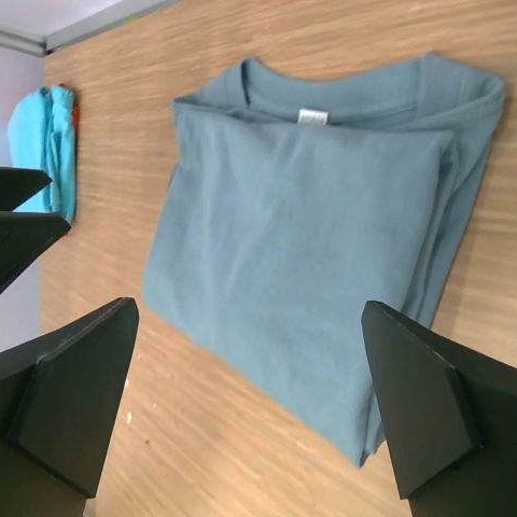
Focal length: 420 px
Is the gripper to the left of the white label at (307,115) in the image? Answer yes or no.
Yes.

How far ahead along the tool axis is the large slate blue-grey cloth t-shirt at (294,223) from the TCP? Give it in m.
0.110

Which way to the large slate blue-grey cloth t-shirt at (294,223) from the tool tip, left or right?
right

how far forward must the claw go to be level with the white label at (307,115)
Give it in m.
0.181

